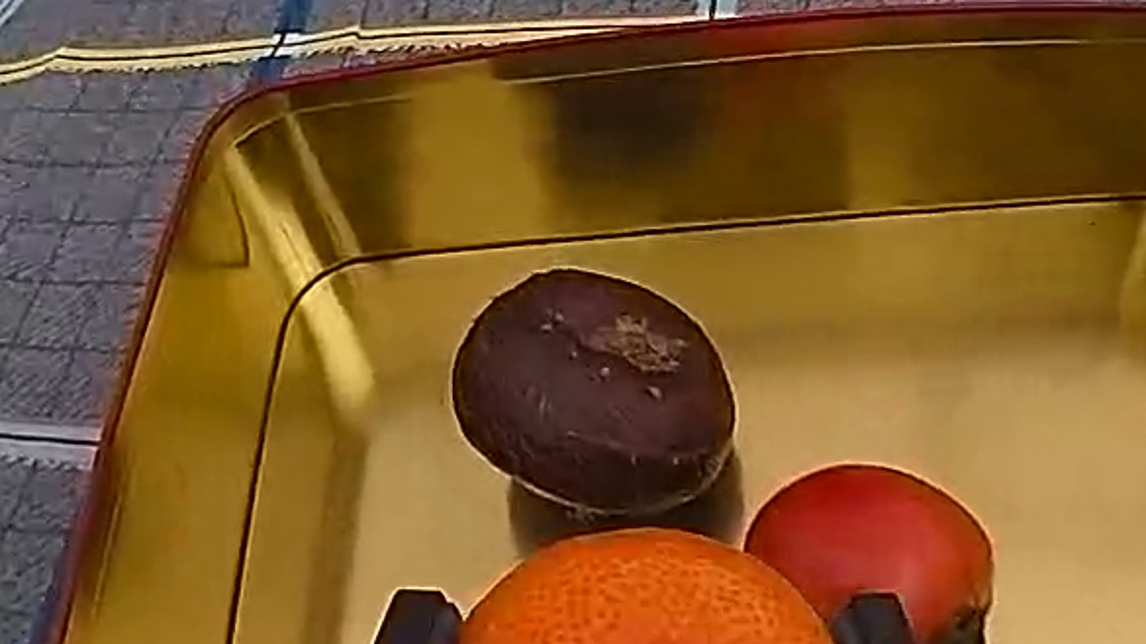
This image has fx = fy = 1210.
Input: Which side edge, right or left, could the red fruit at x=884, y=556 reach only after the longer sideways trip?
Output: Left.
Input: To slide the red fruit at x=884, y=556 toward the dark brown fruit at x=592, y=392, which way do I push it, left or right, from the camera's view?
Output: Left.
